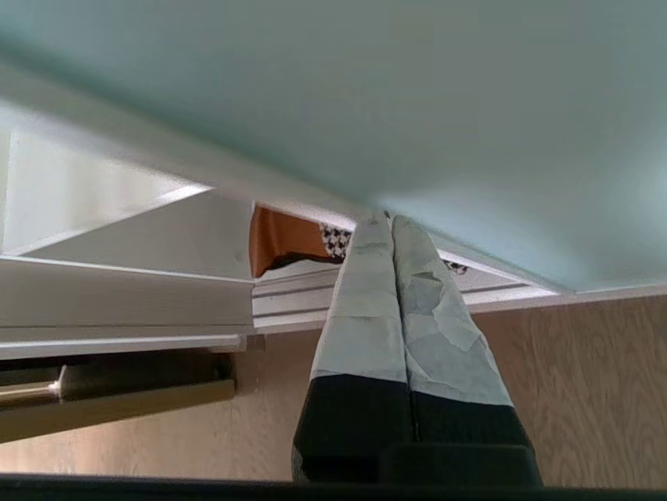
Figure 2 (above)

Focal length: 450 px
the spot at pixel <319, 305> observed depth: 85.9 centimeters.
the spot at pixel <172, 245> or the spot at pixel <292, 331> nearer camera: The spot at pixel <172, 245>.
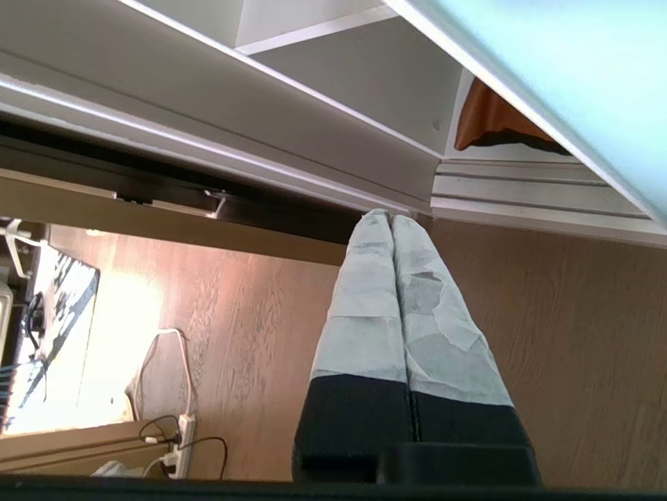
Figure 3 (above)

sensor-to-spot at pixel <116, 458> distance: 136.8 centimeters.
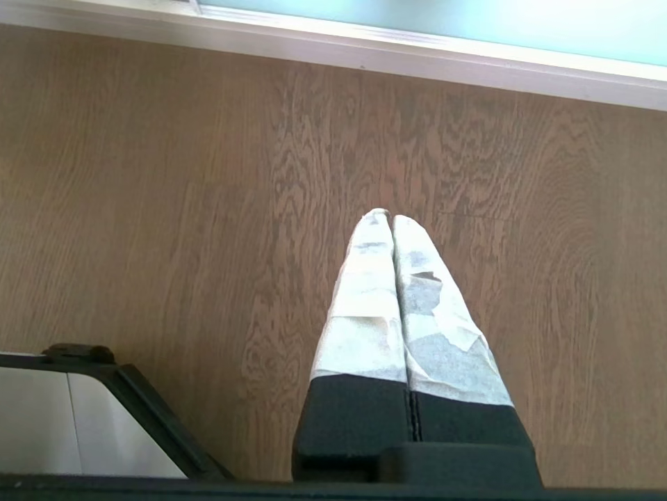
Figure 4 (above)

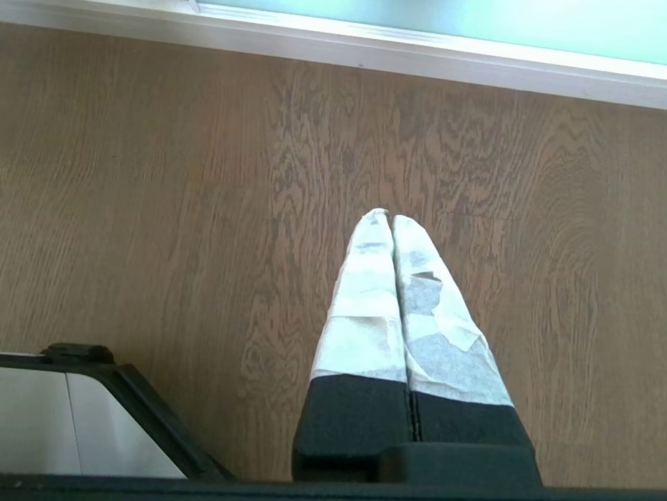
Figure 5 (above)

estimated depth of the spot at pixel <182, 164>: 70.9 centimeters.
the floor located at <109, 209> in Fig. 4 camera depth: 69.7 centimeters.
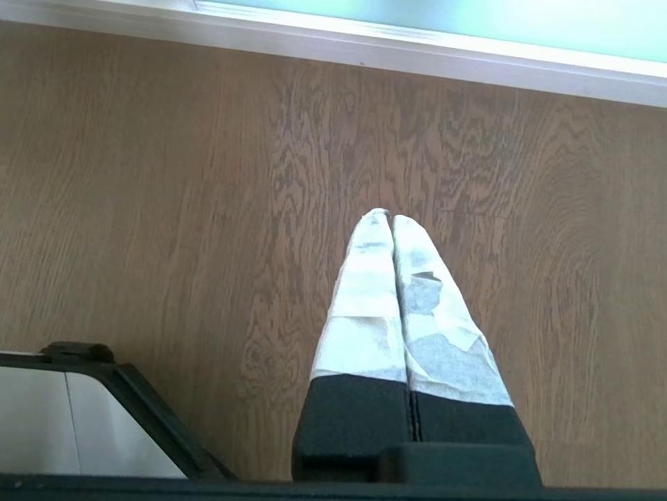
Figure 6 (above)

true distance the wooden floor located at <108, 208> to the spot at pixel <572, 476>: 81.2 centimeters.
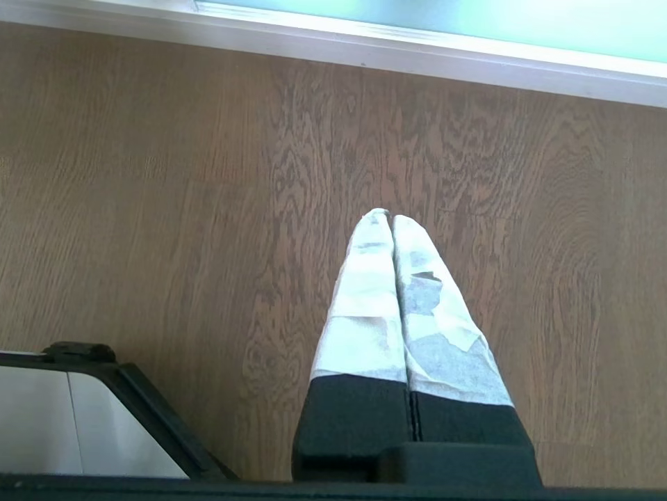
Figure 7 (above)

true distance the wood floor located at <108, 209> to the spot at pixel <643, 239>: 85.0 centimeters.
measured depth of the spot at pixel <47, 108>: 71.8 centimeters.
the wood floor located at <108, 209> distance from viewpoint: 69.5 centimeters.
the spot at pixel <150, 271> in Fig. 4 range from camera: 68.4 centimeters.
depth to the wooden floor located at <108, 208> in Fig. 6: 69.3 centimeters.
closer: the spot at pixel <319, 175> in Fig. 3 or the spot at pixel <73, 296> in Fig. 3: The spot at pixel <319, 175> in Fig. 3.
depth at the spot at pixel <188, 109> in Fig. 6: 72.0 centimeters.
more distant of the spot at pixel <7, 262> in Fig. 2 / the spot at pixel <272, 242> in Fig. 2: The spot at pixel <272, 242> in Fig. 2.
